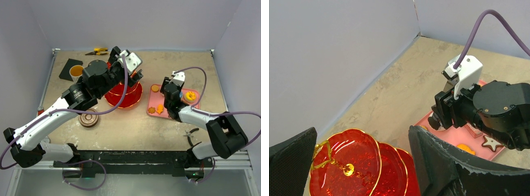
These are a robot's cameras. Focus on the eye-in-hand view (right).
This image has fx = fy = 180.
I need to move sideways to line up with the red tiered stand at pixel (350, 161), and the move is 4 centimeters to the left.
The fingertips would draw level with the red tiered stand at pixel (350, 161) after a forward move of 7 centimeters.
